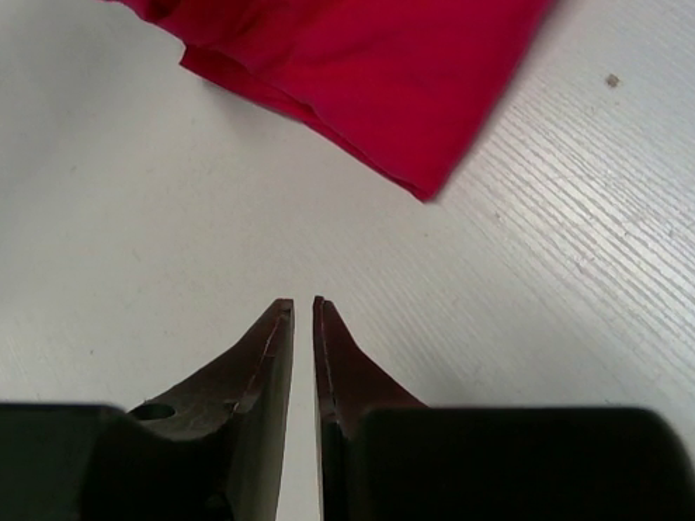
1. depth of the spot at pixel 135,107
(in millimeters)
398 mm.
2. depth of the spot at pixel 259,410
(in millimeters)
76 mm.
3. depth of the spot at pixel 640,149
(in millimeters)
254 mm.
